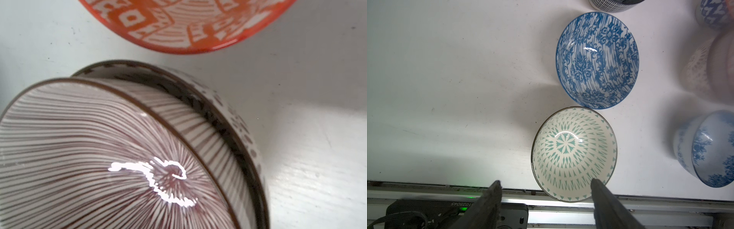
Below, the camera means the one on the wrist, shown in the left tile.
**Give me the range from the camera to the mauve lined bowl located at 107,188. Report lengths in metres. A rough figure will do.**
0.15 m

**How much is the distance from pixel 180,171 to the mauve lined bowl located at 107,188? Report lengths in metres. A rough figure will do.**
0.04 m

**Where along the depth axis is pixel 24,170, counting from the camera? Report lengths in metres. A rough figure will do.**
0.13 m

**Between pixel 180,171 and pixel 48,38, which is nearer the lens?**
pixel 180,171

